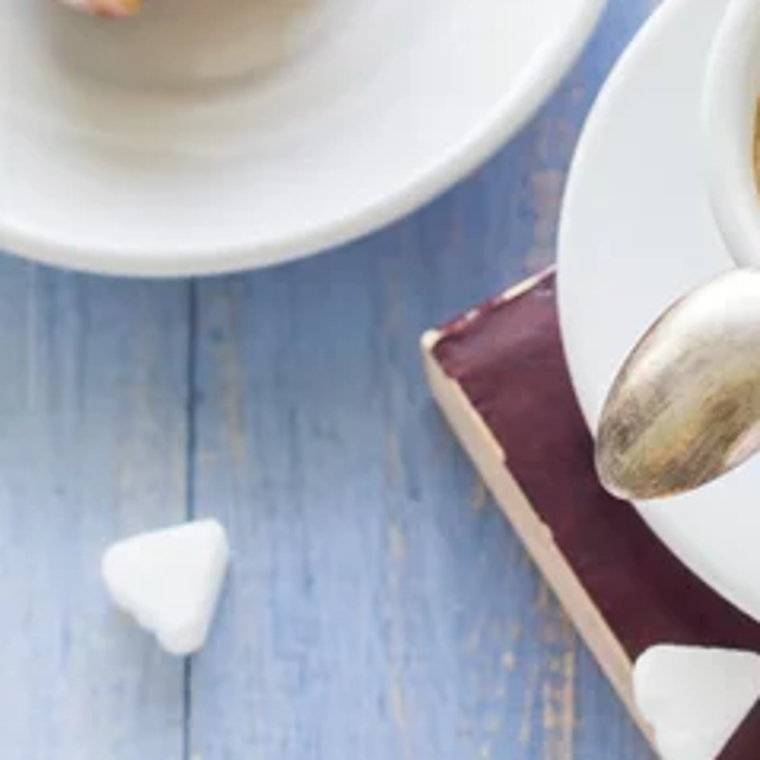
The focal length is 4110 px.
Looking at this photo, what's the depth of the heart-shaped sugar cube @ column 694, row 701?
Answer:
Somewhere near 0.667m.
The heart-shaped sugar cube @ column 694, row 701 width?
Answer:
Something like 0.019m.
